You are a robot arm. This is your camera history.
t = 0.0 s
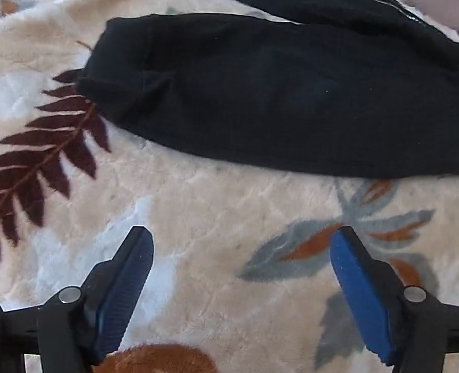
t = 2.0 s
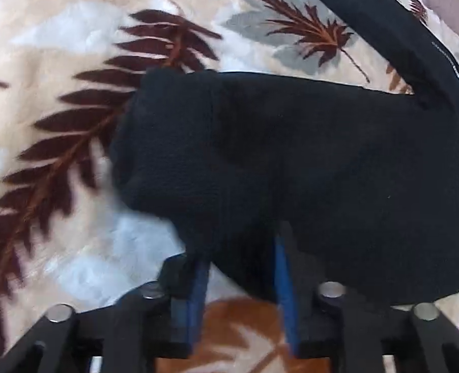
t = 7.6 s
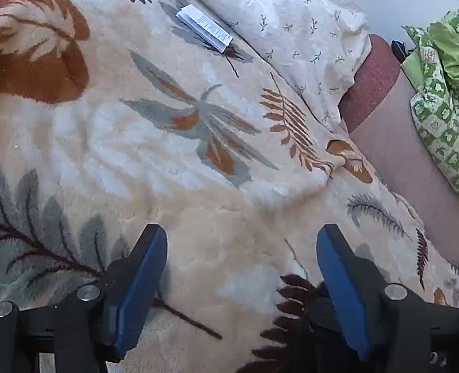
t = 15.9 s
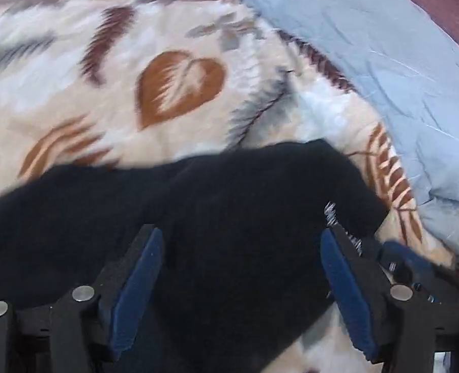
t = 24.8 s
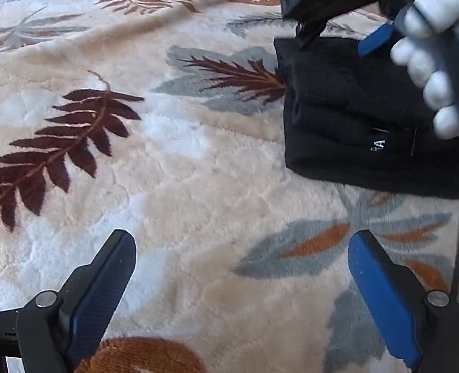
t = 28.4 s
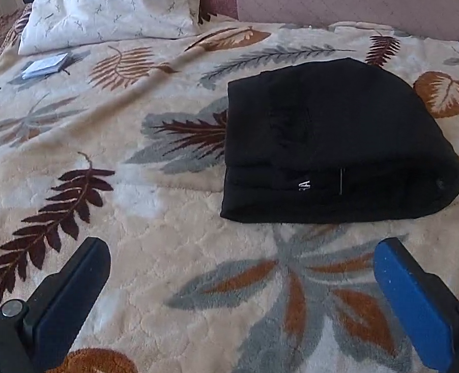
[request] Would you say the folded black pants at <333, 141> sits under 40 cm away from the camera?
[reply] yes
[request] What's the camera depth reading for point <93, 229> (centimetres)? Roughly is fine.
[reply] 23
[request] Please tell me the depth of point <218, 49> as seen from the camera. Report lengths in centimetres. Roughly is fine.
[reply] 47
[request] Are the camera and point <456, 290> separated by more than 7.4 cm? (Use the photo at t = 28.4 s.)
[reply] yes
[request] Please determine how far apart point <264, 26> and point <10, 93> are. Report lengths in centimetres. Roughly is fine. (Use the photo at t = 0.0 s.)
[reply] 22
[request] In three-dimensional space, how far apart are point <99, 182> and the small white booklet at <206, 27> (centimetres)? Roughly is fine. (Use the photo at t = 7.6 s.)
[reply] 30
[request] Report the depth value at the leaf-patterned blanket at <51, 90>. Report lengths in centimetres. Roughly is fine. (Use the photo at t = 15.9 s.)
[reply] 29
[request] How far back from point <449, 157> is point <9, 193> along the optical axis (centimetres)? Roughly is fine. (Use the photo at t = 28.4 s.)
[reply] 6
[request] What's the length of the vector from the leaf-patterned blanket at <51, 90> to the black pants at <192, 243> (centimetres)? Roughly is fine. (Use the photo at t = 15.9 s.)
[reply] 23
